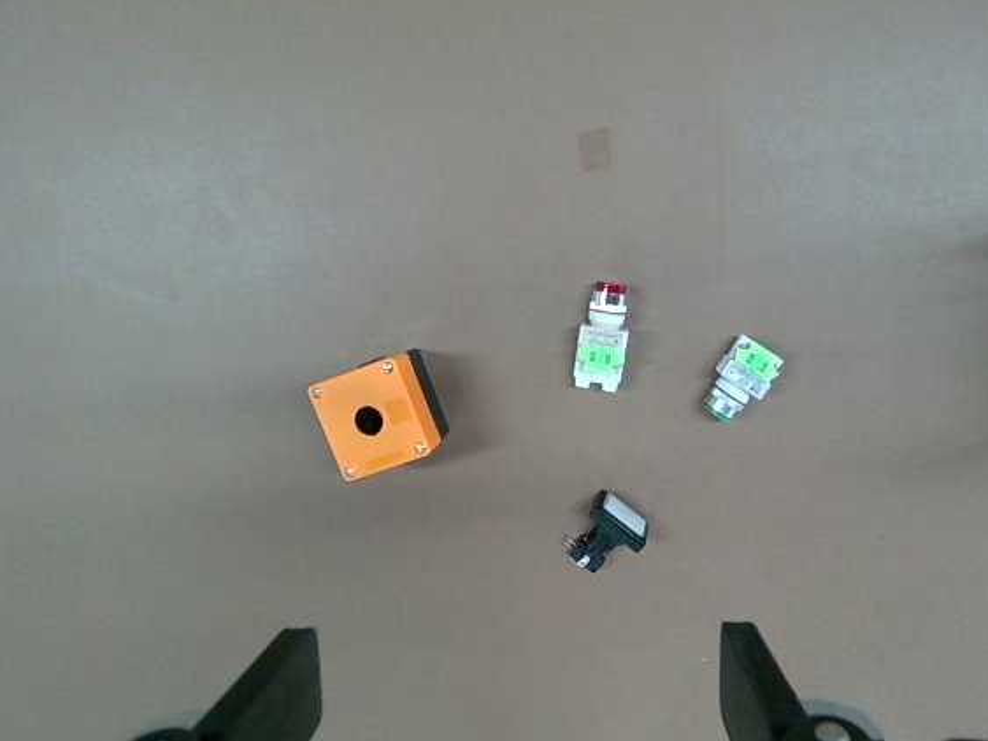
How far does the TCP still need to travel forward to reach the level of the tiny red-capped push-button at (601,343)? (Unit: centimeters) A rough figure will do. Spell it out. Thirty-six centimetres
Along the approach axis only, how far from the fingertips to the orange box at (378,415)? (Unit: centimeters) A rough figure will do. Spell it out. Thirty-five centimetres
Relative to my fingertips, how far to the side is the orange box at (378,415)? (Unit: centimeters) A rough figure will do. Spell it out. Thirteen centimetres left
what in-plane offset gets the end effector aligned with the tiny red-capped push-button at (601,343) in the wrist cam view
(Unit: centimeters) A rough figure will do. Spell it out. Four centimetres right, then six centimetres up
